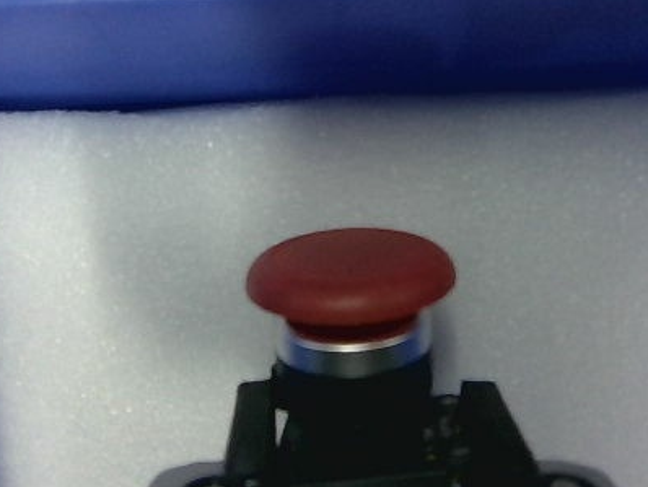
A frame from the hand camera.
The object referred to as the red button @ (350, 282) is roughly 0.038 metres long.
The red button @ (350, 282) sits 0.134 metres from the camera.
